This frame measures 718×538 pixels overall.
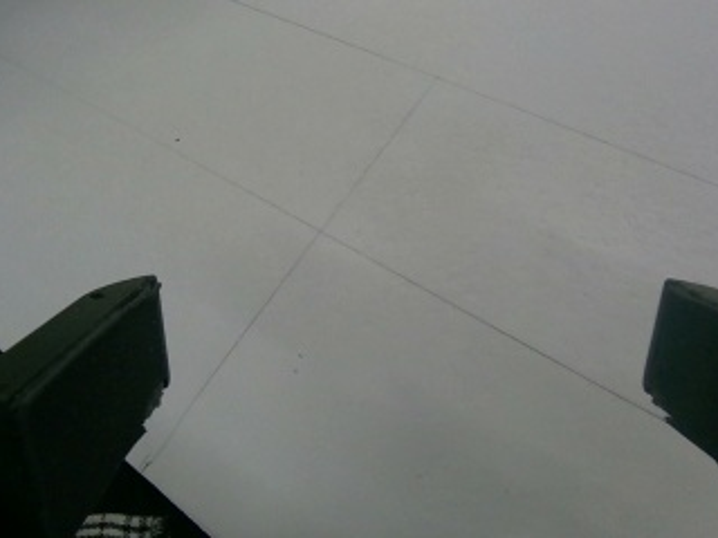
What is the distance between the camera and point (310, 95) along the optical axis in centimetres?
23.0

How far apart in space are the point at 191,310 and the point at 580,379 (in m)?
0.145

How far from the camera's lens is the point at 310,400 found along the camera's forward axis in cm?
17.2

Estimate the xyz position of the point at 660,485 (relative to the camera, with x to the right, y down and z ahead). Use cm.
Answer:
(9.3, 6.6, 14.9)

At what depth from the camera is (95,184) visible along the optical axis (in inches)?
8.83

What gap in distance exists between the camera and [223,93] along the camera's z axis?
23.8 centimetres

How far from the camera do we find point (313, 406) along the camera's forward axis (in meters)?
0.171

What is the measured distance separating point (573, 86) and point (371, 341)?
0.472 feet

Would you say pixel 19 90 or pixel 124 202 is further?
pixel 19 90

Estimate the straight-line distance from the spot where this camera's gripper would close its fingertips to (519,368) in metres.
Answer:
0.078

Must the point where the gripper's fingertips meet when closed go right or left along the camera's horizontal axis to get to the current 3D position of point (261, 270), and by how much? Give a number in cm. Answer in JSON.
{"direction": "left", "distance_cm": 4.8}

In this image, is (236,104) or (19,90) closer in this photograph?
(236,104)

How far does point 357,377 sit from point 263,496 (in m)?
0.050

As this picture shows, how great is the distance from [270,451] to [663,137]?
19.5cm

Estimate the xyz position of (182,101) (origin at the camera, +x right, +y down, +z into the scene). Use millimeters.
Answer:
(-86, -82, 238)

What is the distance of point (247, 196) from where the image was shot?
211 millimetres

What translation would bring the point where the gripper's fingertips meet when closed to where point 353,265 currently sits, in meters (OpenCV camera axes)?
(-0.011, -0.008, 0.079)

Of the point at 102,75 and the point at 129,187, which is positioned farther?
the point at 102,75

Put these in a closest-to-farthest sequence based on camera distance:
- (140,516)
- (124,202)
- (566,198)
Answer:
1. (140,516)
2. (566,198)
3. (124,202)

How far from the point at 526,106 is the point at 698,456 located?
147 millimetres

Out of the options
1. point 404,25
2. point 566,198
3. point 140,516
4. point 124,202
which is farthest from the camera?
point 404,25

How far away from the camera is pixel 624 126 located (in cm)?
20.1

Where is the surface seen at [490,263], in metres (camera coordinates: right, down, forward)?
(0.050, -0.002, 0.185)

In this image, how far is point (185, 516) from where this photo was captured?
162 millimetres

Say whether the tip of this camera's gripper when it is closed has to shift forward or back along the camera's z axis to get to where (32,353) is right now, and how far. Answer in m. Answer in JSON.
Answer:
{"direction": "back", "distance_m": 0.047}

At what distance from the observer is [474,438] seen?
0.527 ft

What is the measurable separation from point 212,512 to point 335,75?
192 millimetres
